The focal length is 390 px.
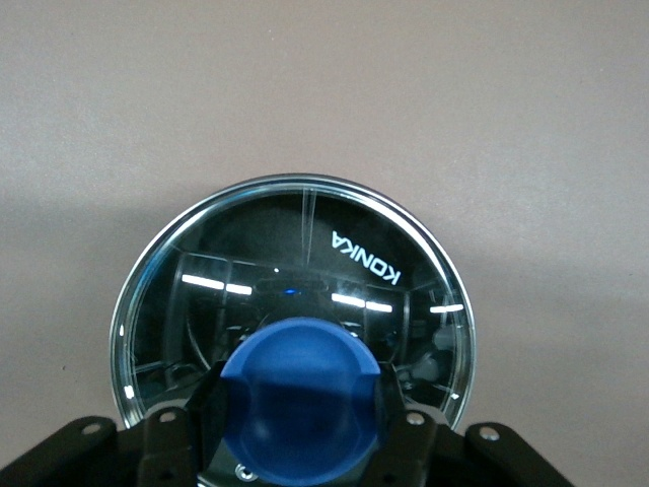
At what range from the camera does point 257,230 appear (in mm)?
196

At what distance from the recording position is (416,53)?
0.853 feet

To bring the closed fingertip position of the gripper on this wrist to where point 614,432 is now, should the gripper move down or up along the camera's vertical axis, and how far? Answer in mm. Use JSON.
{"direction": "down", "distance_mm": 77}

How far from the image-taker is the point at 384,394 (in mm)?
132

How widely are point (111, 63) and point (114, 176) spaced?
71 mm

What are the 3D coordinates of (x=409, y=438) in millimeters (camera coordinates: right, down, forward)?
(22, 51, 104)

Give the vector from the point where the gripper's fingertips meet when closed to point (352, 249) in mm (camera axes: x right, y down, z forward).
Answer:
(23, -62, 30)

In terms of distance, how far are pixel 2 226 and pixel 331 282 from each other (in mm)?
220

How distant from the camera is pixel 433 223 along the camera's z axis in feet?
0.888

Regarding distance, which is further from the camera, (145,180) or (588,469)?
(588,469)

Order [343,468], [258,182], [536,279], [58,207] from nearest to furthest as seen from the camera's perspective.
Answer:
[343,468], [258,182], [58,207], [536,279]

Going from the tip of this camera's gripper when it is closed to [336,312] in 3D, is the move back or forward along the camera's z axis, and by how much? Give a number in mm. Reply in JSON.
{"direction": "forward", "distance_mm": 35}

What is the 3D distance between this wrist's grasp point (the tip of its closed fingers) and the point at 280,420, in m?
0.019

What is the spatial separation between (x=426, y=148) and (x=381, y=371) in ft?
0.561

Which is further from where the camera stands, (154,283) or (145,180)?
(145,180)

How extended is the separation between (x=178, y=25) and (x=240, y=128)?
0.074 meters

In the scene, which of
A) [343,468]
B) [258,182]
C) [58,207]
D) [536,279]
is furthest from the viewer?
[536,279]

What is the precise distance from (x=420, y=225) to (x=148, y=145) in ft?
0.599

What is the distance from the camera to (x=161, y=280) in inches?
7.20

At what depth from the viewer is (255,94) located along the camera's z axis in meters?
0.255

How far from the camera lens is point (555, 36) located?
10.46 inches

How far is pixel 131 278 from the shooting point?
0.176 meters

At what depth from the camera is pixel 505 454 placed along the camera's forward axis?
0.097 meters

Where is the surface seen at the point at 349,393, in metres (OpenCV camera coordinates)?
(0.008, 0.054, 0.146)

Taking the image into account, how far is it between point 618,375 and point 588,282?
7.6cm

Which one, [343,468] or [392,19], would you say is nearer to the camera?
[343,468]

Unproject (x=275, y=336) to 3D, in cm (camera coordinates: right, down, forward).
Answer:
(-1.9, 3.3, 14.5)
